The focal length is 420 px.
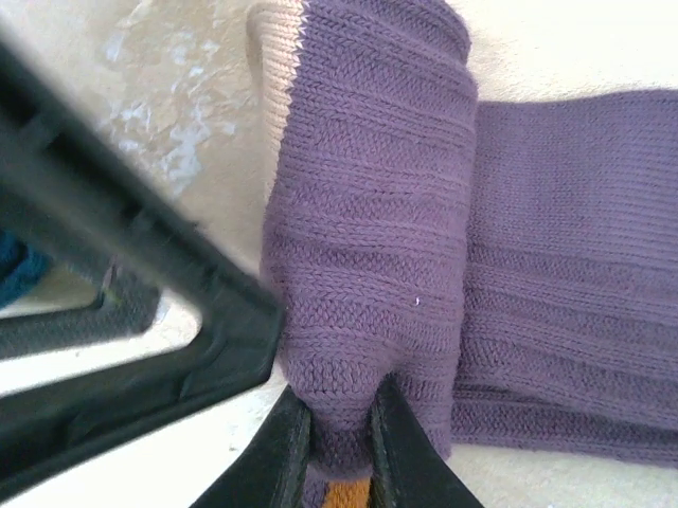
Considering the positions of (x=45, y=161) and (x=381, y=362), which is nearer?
(x=45, y=161)

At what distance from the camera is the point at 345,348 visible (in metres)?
0.079

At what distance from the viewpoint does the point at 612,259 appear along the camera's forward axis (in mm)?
107

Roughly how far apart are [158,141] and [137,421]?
10.3 centimetres

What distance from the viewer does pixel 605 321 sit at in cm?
10.4

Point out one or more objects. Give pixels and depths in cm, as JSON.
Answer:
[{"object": "flat sock", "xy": [577, 318], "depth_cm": 10.5}]

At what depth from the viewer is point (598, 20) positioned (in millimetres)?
130

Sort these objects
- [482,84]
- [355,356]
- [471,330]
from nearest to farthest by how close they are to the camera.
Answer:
1. [355,356]
2. [471,330]
3. [482,84]

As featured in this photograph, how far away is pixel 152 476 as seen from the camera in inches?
4.31

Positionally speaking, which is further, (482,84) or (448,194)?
(482,84)

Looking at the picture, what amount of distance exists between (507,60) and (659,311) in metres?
0.083

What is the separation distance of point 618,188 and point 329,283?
3.34 inches

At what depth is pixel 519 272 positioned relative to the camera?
10.9 cm

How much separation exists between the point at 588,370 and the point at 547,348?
1.1cm

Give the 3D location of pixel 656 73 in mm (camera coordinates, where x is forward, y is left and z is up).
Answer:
(124, -96, 53)

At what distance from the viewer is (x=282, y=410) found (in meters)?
0.074

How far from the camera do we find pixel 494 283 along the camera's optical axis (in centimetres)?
10.8

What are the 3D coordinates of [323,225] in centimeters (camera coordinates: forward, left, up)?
(8.4, 0.3, 0.5)
